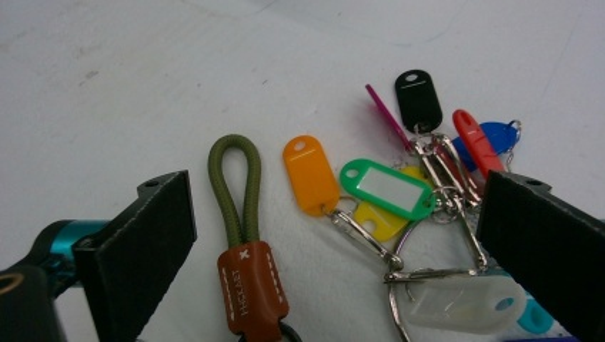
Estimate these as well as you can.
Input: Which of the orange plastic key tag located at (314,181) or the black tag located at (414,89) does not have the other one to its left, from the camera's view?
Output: the orange plastic key tag
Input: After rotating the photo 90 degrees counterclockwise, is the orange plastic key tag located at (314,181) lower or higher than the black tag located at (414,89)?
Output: lower
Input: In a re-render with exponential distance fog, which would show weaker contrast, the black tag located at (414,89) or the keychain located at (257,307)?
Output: the black tag
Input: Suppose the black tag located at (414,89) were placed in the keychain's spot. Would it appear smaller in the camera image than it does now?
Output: no
